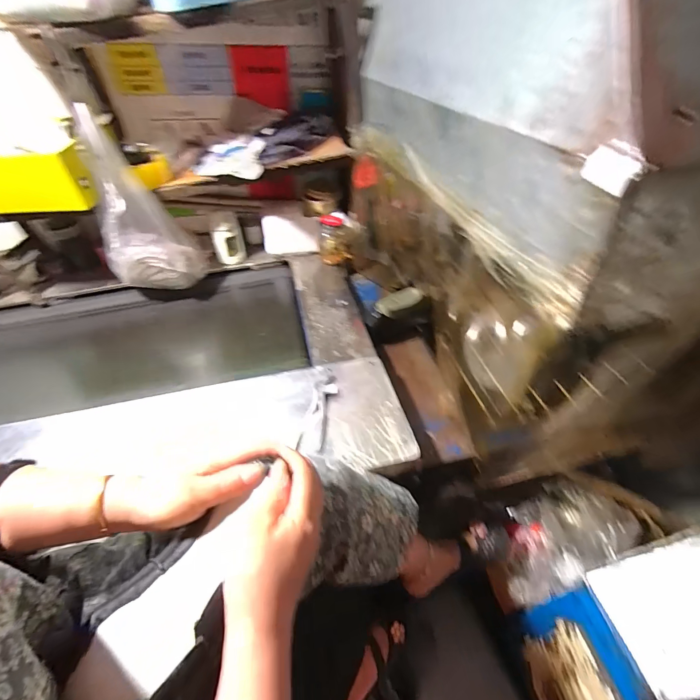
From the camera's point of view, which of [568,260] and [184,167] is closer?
[568,260]

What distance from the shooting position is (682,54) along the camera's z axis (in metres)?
0.269

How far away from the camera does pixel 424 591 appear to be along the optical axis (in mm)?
661

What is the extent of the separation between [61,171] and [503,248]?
0.832 metres

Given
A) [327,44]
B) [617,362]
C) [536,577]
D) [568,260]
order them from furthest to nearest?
[327,44] → [536,577] → [617,362] → [568,260]

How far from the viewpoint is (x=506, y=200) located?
1.358 feet

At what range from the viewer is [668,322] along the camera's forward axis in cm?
41.8

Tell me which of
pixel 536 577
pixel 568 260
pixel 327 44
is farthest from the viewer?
pixel 327 44

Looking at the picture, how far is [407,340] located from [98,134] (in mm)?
807

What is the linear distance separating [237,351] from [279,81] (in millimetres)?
763

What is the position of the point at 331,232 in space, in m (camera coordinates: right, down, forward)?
(-0.055, -0.330, 0.951)

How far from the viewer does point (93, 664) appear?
28.9 centimetres

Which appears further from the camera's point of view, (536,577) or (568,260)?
(536,577)

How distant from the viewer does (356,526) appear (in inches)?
16.98

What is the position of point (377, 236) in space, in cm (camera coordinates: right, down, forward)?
(7.6, -33.0, 99.2)

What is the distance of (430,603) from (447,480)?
38.6cm

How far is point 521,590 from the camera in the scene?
767 millimetres

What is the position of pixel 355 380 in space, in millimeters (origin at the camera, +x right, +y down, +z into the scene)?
(8, 57, 669)

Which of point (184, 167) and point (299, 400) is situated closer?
point (299, 400)

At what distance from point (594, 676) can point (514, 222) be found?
674 millimetres

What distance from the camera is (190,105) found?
34.73 inches

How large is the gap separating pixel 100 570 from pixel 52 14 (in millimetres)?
853

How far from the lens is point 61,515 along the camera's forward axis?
30.7 centimetres
